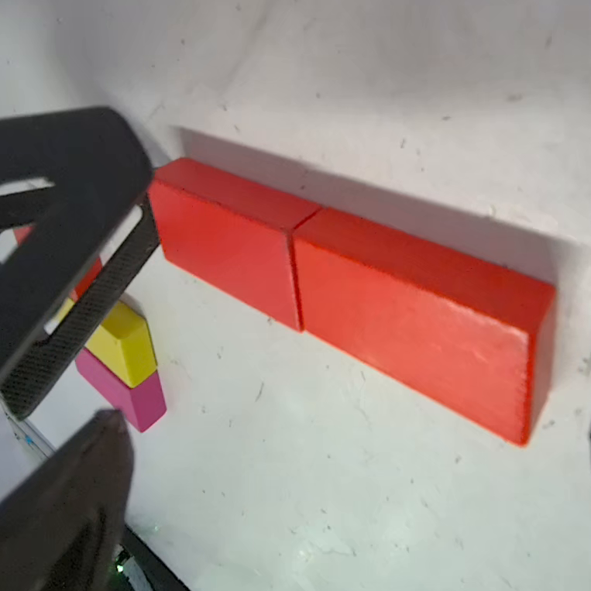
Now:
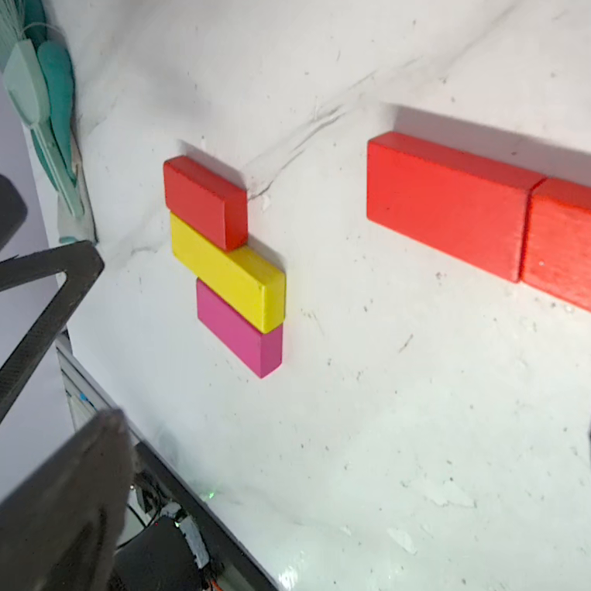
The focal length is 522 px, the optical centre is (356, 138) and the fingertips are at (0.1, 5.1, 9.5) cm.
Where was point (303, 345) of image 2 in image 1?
[179, 392]
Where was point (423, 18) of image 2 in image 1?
[189, 37]
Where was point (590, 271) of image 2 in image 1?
[358, 321]
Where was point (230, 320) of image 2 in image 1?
[102, 374]
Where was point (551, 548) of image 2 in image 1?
out of view
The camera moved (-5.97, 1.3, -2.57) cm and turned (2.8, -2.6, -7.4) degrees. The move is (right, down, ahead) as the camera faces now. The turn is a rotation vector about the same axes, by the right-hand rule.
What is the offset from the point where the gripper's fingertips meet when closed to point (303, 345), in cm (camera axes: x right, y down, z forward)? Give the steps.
Match in image 1: (179, 392)
Lens distortion: small
Corrected for the turn = (179, 392) rotated by (-2.8, 2.6, 7.4) degrees = (168, 396)
Shift in x = 168 - 303 = -135 px
Pixels from centre = 168 - 356 = -188 px
Depth = (focal length × move right - pixels from centre × move ahead) / shift = (522 × (-5.97) - (-188) × (-2.57)) / (-135) = (-3116.34 - 483.16) / (-135) = -3599.5 / (-135) = 26.7 cm
Right of the camera ≈ -2.7 cm
Down from the camera ≈ 9.9 cm
From the fingertips = (right, down, depth) - fingertips = (-2.7, 9.9, 26.7) - (0.1, 5.1, 9.5) = (-2.8, 4.8, 17.2) cm
Would closing now pinch that exact spot? no
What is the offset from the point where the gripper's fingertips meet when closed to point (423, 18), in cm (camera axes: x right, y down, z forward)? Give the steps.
Match in image 1: (189, 37)
Lens distortion: small
Corrected for the turn = (189, 37) rotated by (-2.8, 2.6, 7.4) degrees = (228, 46)
Shift in x = 228 - 423 = -195 px
Pixels from centre = 228 - 356 = -128 px
Depth = (focal length × move right - pixels from centre × move ahead) / shift = (522 × (-5.97) - (-128) × (-2.57)) / (-195) = (-3116.34 - 328.96) / (-195) = -3445.3 / (-195) = 17.7 cm
Right of the camera ≈ 2.3 cm
Down from the camera ≈ -3.8 cm
From the fingertips = (right, down, depth) - fingertips = (2.3, -3.8, 17.7) - (0.1, 5.1, 9.5) = (2.2, -8.9, 8.2) cm
Would closing now pinch that exact spot? no
